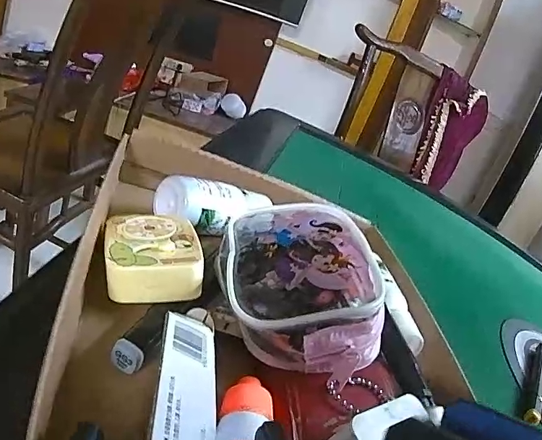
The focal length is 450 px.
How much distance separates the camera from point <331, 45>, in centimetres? 215.0 cm
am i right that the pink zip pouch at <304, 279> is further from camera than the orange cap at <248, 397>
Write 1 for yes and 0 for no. 1
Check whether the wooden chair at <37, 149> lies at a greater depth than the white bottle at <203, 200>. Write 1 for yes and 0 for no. 1
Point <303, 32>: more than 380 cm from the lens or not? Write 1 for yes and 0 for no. 0
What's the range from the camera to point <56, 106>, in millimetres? 705 mm
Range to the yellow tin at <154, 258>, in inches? 7.5 in
